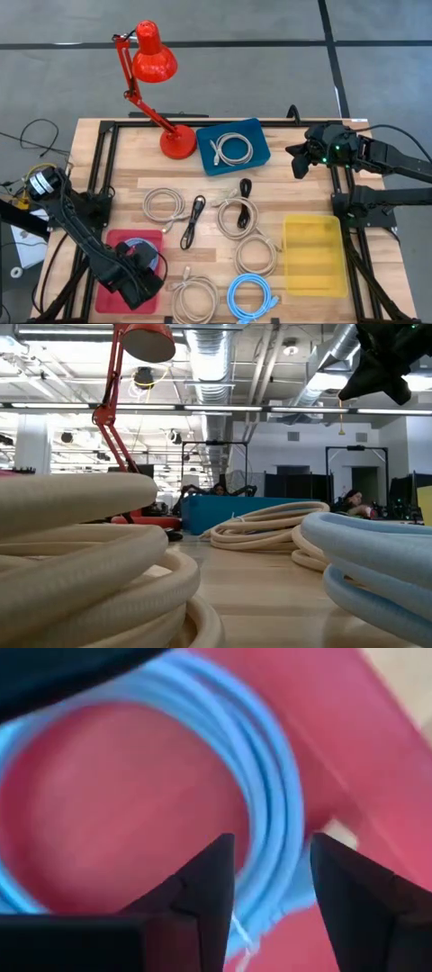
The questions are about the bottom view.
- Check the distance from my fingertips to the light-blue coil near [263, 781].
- I estimate 30mm.
